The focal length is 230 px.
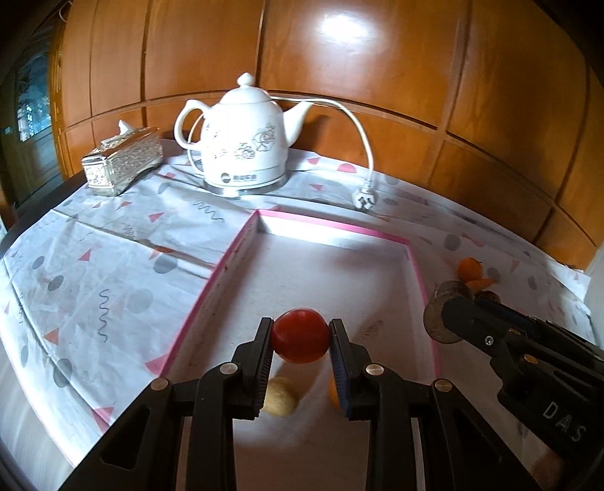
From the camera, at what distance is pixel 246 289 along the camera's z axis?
0.208m

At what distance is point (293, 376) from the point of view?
15.3 cm

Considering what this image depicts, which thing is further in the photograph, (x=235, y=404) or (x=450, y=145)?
(x=450, y=145)

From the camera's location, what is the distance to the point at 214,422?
5.1 cm

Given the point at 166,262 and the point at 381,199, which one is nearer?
the point at 166,262

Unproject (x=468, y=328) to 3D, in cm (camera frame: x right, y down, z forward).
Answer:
(8.4, 3.2, 8.9)

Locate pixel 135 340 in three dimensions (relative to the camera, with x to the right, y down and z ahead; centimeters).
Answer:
(-14.1, 6.6, 15.4)

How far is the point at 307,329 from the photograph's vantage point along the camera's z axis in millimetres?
104

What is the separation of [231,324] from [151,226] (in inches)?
7.91

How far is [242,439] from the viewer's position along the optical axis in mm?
115

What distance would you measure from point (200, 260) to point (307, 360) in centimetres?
17.4

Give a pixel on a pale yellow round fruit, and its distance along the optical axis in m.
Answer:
[280, 397], 0.121 m

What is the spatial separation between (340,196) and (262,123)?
17.2 centimetres

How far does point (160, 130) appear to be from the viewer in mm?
482

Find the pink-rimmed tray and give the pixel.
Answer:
[241, 241]

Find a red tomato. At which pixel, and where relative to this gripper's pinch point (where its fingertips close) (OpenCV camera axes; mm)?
[301, 335], offset (1, -2, -28)

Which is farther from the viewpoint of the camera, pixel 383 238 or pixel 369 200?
pixel 369 200

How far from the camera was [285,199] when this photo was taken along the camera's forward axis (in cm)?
32.0

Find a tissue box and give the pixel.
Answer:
[123, 161]

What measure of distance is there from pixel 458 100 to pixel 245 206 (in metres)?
0.439

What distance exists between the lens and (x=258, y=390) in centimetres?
7.1
